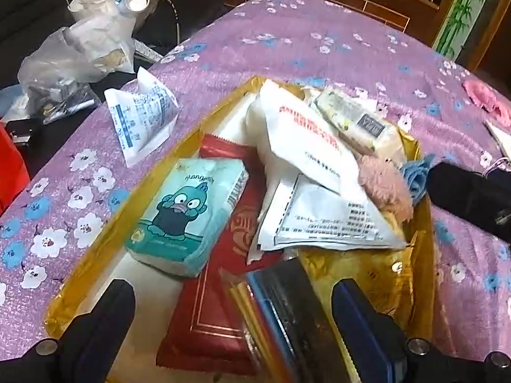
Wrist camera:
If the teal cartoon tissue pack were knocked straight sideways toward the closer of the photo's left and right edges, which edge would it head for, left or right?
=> left
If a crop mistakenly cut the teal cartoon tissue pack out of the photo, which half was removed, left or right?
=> left
